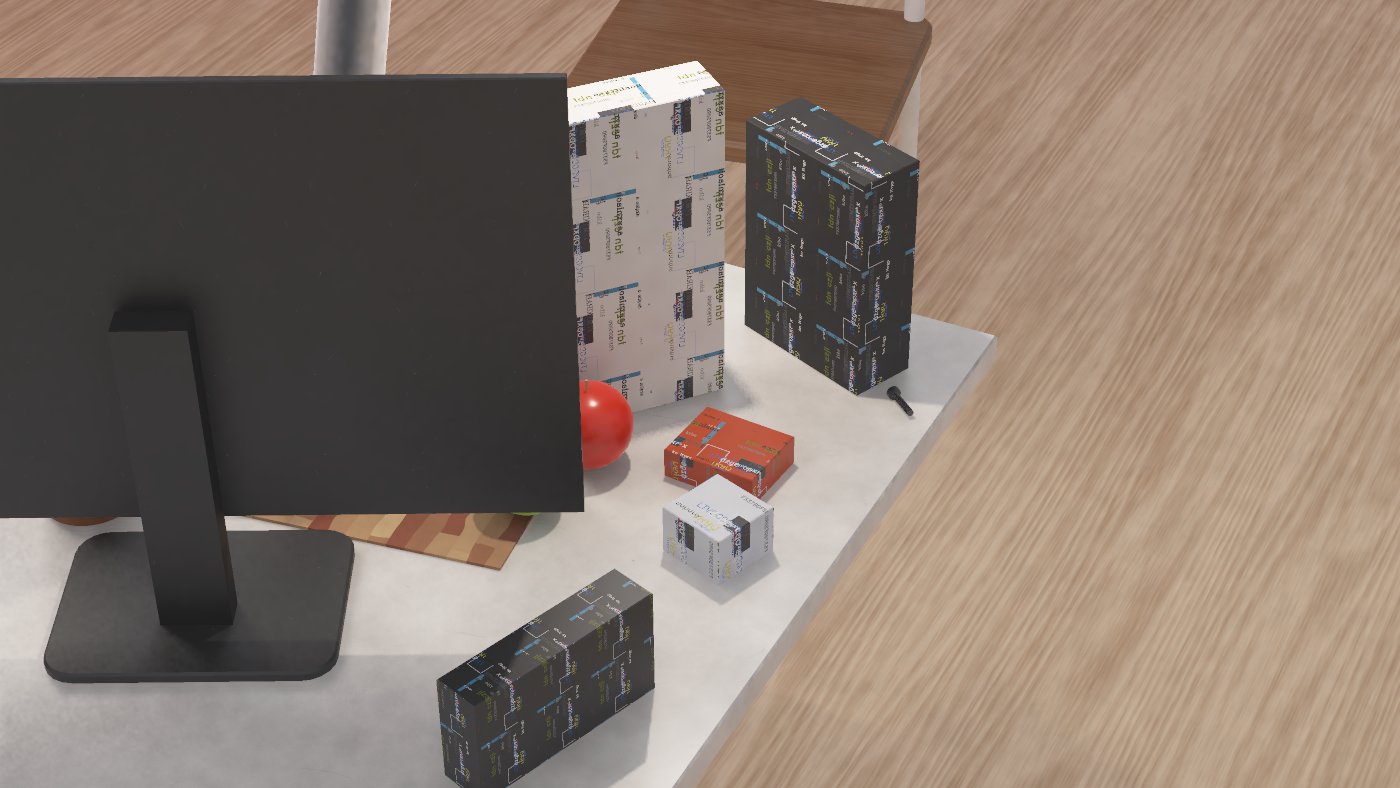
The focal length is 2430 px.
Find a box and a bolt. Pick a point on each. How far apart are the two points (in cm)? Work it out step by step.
Box: pixel (547, 683), depth: about 169.7 cm
Bolt: pixel (896, 396), depth: about 208.2 cm
Gap in the image plane: about 34.0 cm
Depth gap = 208.2 - 169.7 = 38.5 cm
Total distance = sqrt(gap in the image plane^2 + depth gap^2) = sqrt(34.0^2 + 38.5^2) = 51.4 cm
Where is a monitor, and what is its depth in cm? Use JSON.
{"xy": [275, 342], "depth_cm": 172.4}
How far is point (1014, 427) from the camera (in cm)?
334.7
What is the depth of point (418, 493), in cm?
180.5
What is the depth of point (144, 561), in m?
1.904
